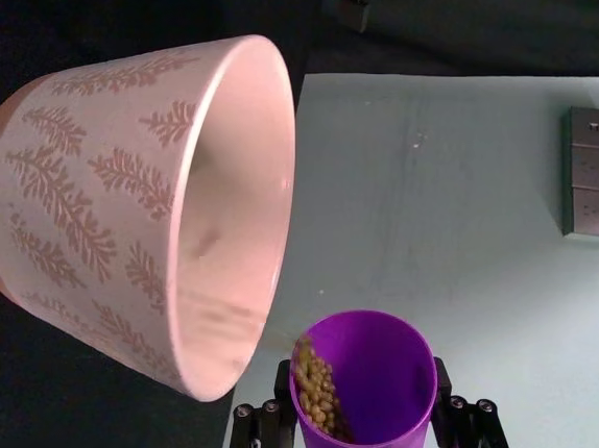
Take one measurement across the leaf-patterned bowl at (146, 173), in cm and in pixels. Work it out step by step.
Actual size ≈ 9.5 cm
Edge pixels: (146, 54), (146, 374)
Apparent size = 374 - 54 = 320 px
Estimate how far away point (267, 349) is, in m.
0.719
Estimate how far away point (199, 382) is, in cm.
12.4
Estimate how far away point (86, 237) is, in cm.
10.2
